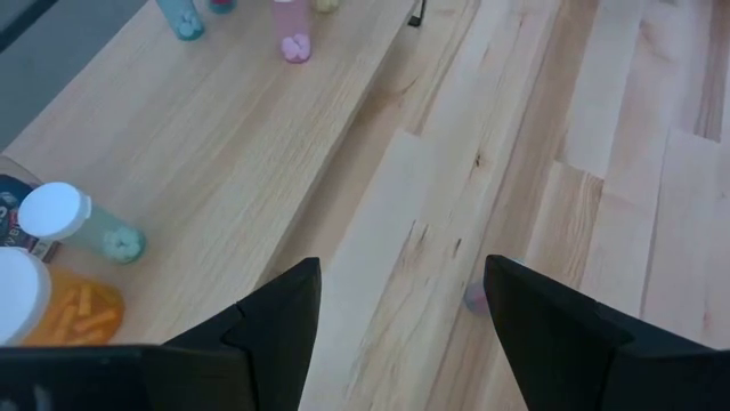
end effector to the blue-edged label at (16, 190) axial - 8.5 cm
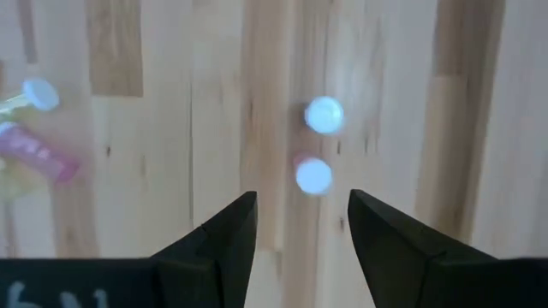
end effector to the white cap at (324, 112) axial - 9.6 cm
